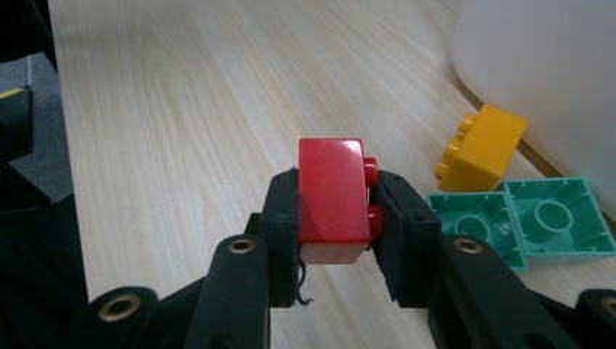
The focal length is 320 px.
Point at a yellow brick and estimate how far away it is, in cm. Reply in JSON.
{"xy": [483, 147], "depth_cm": 12.9}
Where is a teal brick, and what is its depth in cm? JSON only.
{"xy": [523, 220], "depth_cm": 13.0}
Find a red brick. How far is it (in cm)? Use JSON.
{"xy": [333, 201], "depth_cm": 9.1}
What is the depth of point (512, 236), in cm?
12.1
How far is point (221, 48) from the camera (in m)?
0.222
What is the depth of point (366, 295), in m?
0.136
